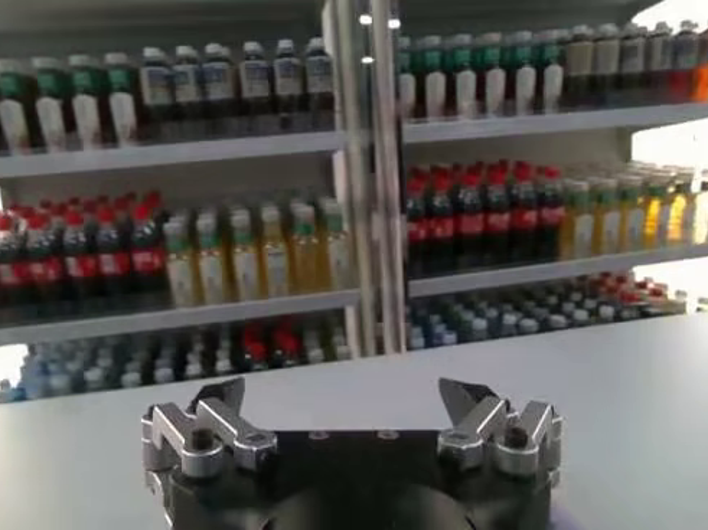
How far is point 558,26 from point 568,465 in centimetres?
147.4

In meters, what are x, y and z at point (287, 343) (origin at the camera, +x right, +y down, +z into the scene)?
(-0.162, 0.189, 1.134)

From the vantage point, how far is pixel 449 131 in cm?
111.4

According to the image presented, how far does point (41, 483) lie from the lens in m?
0.378

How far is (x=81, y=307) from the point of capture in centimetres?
100.6

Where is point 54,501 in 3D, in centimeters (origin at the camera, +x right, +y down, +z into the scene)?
(-24.0, 19.0, 35.6)

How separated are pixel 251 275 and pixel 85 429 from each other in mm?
639

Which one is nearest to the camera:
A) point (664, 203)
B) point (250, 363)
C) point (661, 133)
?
point (250, 363)

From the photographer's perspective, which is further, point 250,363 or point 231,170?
point 231,170

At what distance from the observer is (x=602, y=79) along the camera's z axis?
3.988 ft

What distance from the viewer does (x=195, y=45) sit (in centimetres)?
125.7

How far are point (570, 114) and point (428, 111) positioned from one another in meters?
0.337

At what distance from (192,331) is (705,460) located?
3.773 feet

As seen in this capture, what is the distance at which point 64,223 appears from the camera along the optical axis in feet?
3.266

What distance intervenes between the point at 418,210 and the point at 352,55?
376 mm

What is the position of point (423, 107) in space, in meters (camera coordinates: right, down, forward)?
(0.159, -0.370, 1.140)

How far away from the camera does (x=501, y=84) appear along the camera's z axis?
1152 mm

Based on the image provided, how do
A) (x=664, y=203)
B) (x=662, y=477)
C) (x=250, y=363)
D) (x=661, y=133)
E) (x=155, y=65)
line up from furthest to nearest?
1. (x=661, y=133)
2. (x=664, y=203)
3. (x=250, y=363)
4. (x=155, y=65)
5. (x=662, y=477)

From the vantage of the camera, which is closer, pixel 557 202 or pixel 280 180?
pixel 557 202

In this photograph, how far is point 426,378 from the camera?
534 mm

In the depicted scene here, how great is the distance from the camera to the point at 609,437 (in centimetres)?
42.3

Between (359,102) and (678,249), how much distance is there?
2.957 ft

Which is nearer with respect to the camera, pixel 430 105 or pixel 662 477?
pixel 662 477
